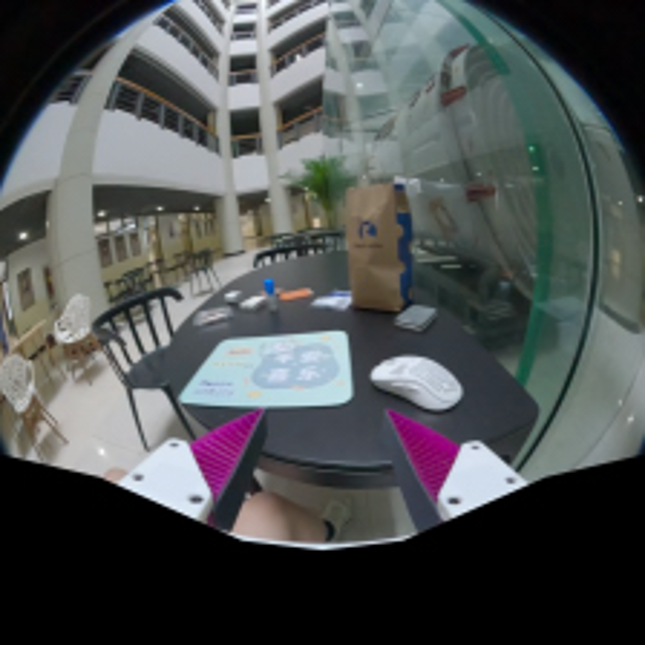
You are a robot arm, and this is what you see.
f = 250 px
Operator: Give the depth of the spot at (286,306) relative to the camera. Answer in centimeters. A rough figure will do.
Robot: 70 cm.
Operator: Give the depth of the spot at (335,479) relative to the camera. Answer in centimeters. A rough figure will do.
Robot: 22 cm.
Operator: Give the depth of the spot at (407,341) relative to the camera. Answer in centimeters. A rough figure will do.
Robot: 44 cm.
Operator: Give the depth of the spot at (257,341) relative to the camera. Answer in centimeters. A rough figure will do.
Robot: 51 cm.
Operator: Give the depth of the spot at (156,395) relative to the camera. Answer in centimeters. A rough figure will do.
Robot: 164 cm.
